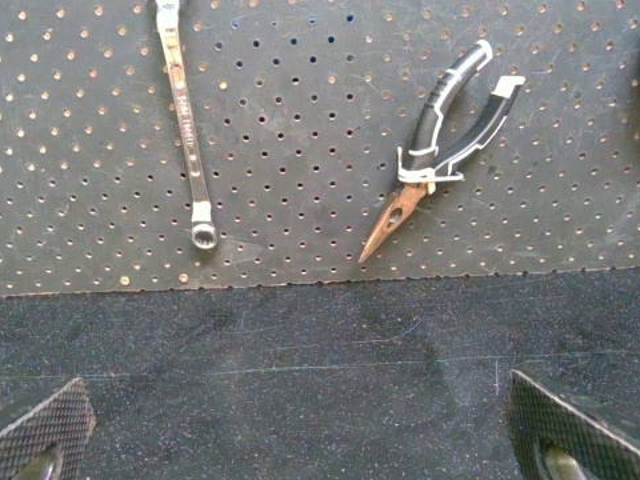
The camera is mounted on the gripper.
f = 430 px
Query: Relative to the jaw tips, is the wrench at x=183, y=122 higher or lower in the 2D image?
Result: Higher
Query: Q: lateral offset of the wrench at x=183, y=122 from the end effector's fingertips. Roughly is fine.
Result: Left: 0.09 meters
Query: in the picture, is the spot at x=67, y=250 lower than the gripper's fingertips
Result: No
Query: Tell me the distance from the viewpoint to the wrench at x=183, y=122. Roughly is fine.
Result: 0.30 meters
